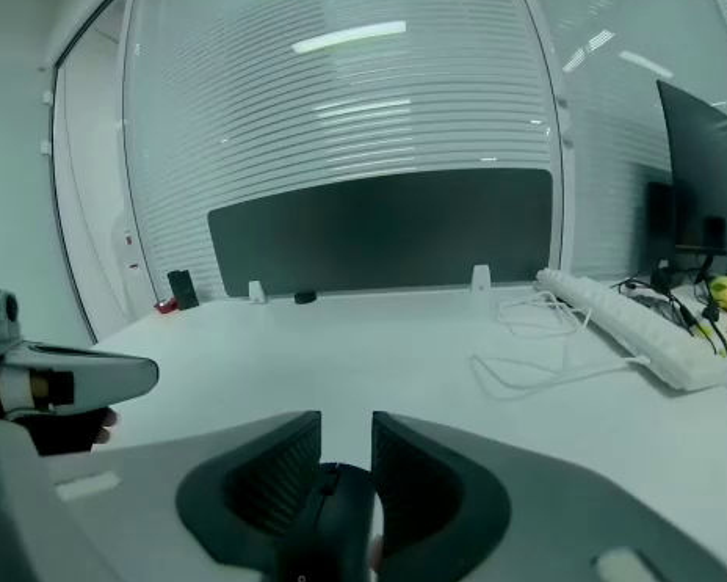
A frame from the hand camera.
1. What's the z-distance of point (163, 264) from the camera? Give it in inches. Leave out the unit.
25.0
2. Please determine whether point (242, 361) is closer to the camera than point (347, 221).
yes
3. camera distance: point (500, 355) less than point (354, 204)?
yes
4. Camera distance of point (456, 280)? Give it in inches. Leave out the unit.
19.4
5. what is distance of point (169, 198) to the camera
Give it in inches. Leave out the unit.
21.9
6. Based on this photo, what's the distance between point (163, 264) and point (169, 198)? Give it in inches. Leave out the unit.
8.7
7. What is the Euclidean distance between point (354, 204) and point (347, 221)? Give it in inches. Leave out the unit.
1.5
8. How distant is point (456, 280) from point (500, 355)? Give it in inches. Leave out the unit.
9.6
